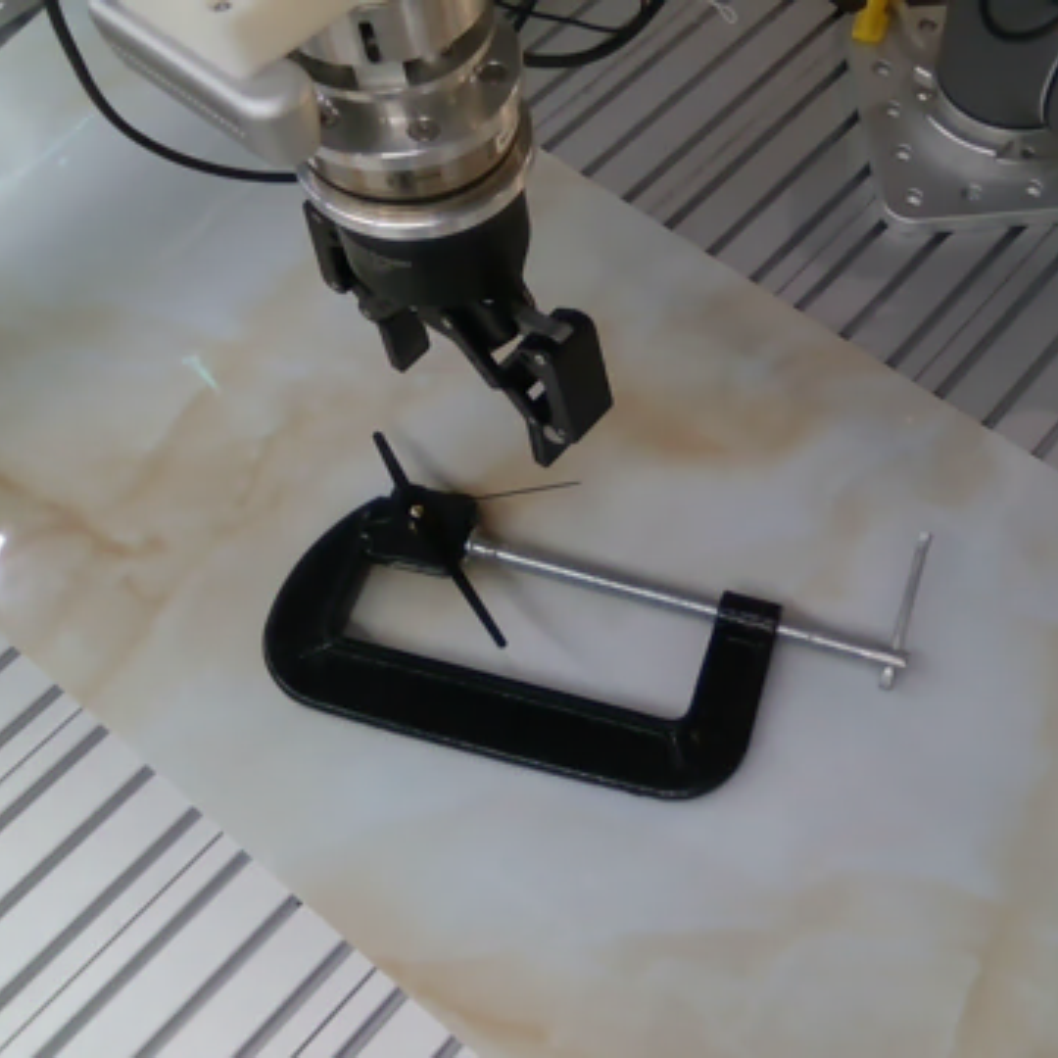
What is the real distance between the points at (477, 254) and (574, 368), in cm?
6.6
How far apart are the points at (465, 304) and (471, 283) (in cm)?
2.8
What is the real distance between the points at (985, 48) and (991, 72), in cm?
1.8
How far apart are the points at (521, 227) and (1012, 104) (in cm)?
55.1
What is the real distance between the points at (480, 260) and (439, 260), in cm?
1.7
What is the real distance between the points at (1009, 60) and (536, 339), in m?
0.535
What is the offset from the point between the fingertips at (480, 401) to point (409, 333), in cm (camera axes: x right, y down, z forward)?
-3.3, -3.2, -0.1
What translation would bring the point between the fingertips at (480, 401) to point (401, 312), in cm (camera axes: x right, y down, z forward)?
-3.4, -4.0, -1.6
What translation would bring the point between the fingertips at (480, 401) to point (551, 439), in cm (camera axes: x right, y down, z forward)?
3.9, 2.1, -3.8
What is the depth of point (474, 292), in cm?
53.2
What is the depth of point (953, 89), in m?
0.995
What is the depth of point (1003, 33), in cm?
92.4
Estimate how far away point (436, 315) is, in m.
0.559
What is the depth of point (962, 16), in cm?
94.5
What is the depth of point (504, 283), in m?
0.539
